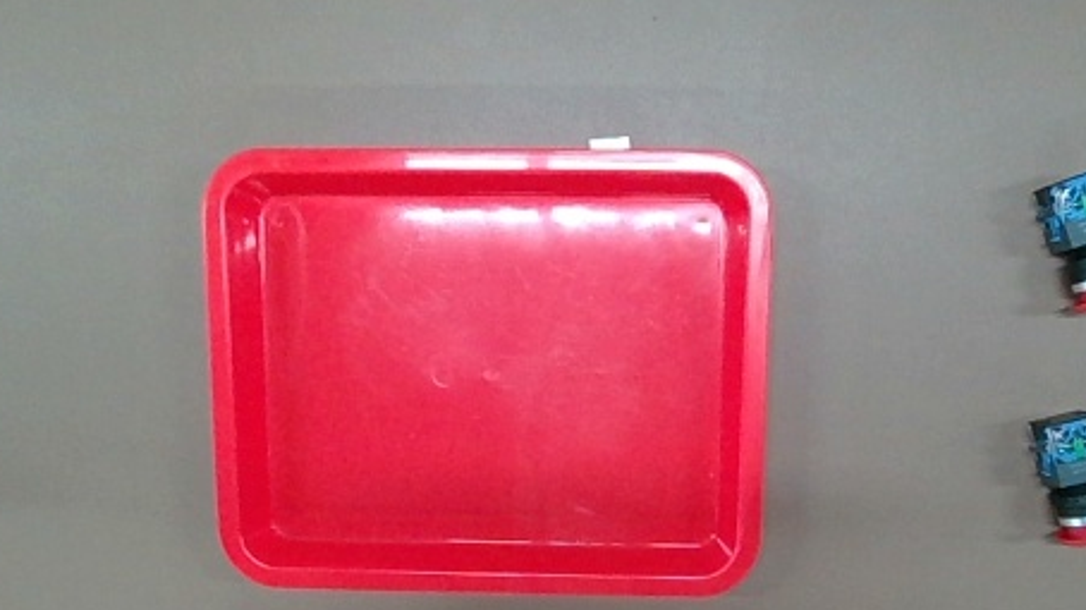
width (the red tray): 13 in
